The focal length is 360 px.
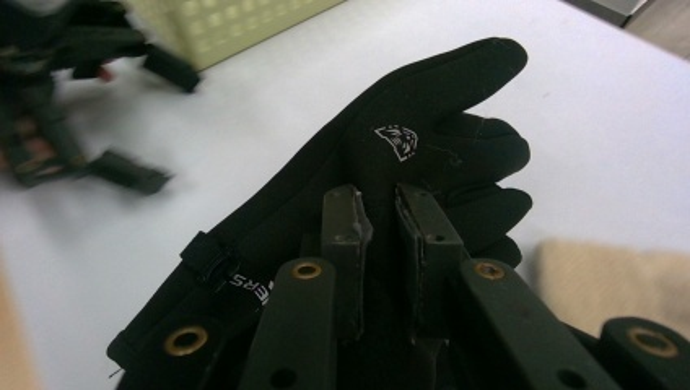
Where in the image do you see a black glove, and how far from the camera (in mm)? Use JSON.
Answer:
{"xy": [391, 187], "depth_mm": 111}

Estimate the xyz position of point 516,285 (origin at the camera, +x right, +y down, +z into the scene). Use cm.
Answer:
(3.2, 1.7, 6.5)

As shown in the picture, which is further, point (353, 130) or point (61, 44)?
point (61, 44)

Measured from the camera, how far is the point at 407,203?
9.3cm

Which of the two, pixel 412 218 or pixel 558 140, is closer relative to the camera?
pixel 412 218

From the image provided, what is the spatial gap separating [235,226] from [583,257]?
18.1cm

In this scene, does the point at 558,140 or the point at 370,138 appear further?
the point at 558,140

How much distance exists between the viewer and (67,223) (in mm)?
218

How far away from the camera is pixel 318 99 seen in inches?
10.90

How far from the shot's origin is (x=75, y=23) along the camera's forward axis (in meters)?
0.223

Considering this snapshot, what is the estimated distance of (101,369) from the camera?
0.177 metres

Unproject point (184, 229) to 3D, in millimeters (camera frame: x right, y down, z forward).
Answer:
(-99, 22, 218)

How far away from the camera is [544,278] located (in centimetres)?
18.3

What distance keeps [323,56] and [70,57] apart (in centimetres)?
17.8

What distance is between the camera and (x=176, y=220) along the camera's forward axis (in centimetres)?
22.2

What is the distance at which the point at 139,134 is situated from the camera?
25.8 cm

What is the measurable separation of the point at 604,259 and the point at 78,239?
0.300 m

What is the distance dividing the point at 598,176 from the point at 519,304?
234 mm
